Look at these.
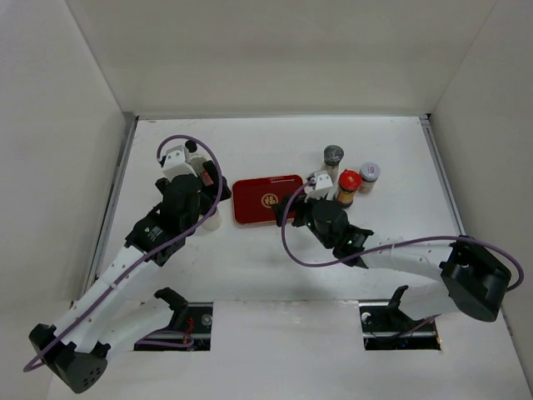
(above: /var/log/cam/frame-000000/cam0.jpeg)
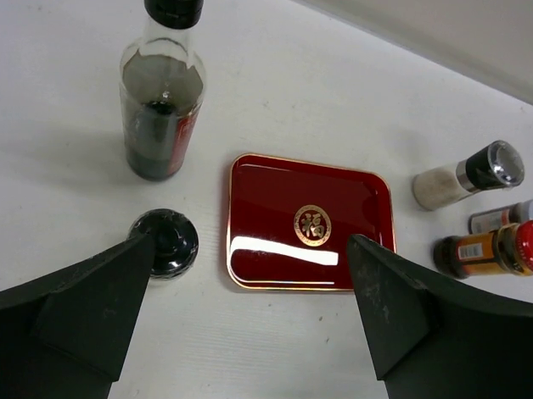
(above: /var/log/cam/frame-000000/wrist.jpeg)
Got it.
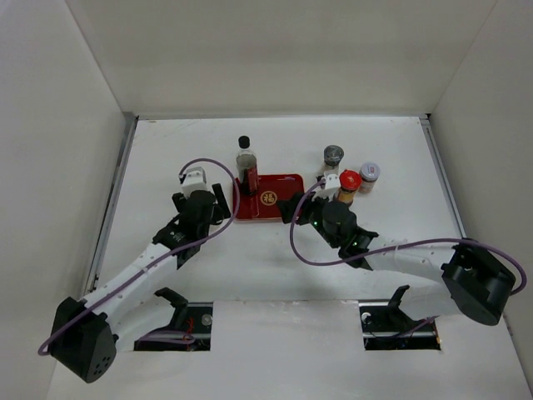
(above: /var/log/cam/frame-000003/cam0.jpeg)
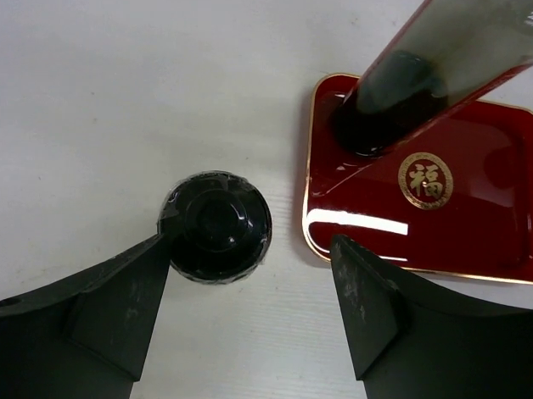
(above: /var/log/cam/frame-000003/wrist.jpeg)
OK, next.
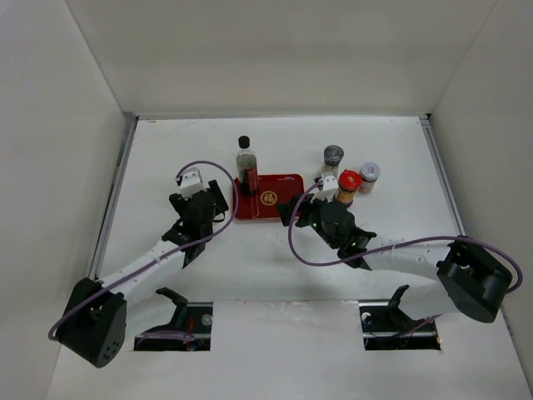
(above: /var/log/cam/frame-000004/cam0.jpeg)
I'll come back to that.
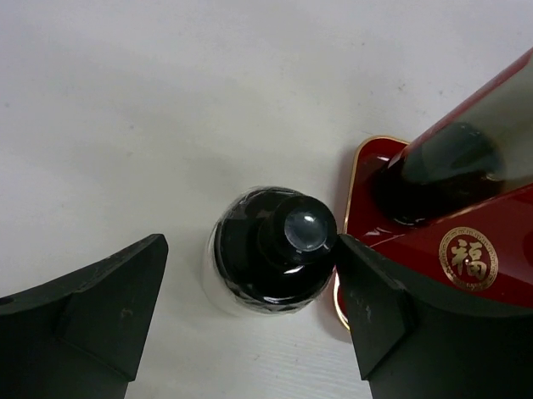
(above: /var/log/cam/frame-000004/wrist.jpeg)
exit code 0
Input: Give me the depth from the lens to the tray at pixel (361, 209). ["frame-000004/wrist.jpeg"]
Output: 11.0in.
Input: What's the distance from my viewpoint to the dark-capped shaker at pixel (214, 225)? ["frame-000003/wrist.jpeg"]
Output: 5.6in.
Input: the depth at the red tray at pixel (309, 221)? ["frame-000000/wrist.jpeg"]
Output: 17.4in.
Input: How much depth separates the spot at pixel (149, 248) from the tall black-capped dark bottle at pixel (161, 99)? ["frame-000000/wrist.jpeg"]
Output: 3.6in.
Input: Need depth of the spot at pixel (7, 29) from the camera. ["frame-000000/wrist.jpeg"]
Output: 14.7in.
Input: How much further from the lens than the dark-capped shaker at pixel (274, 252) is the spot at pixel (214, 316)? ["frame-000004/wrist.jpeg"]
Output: 4.3in.
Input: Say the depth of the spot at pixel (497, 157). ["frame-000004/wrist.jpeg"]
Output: 6.9in.
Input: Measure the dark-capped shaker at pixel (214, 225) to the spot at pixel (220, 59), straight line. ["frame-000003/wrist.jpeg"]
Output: 8.3in.
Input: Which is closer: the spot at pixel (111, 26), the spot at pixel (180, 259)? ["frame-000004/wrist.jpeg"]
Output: The spot at pixel (180, 259).
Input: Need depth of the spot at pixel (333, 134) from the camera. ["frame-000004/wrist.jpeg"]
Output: 11.8in.
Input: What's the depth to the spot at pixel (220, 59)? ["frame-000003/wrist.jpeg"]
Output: 11.8in.
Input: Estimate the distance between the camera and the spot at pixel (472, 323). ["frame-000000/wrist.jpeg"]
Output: 2.5in.
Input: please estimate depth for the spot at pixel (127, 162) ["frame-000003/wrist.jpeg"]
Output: 10.6in.
